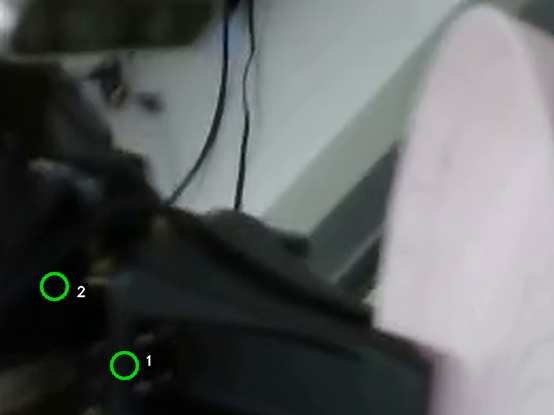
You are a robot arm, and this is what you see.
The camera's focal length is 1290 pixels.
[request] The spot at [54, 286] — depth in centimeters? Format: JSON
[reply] {"value_cm": 29.5}
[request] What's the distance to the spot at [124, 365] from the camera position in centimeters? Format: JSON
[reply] {"value_cm": 28.4}
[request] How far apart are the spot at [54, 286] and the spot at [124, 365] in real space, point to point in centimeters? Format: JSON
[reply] {"value_cm": 2.6}
